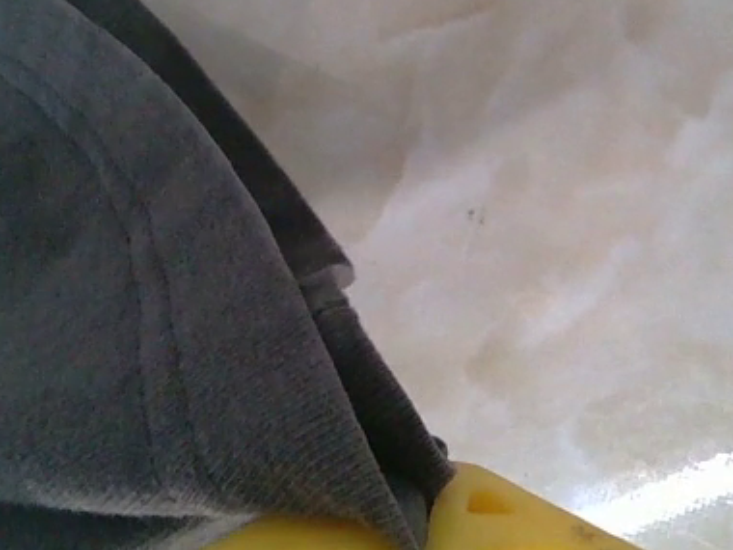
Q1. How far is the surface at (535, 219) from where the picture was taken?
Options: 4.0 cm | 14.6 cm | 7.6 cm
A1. 14.6 cm

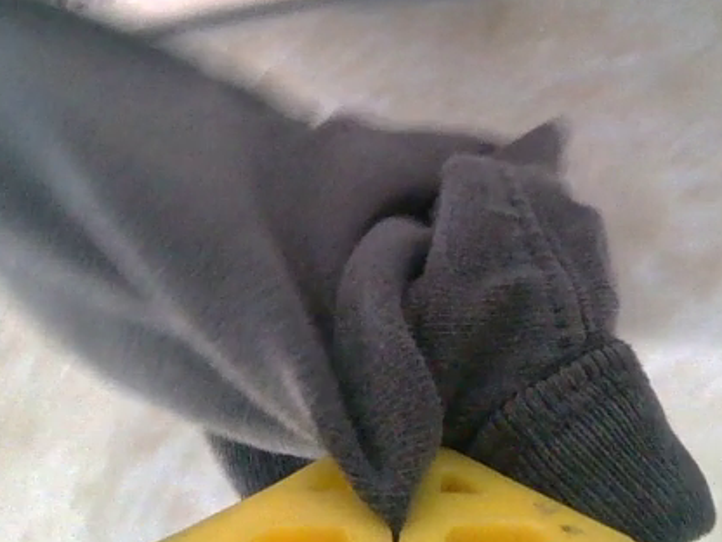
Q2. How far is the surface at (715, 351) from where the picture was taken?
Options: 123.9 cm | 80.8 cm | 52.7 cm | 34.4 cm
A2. 34.4 cm

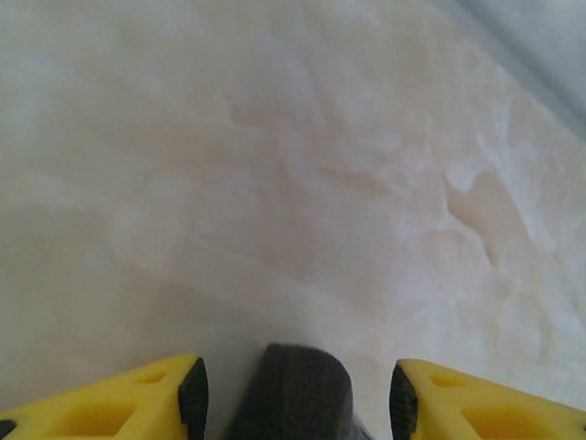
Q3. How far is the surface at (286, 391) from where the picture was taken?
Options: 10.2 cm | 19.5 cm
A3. 10.2 cm

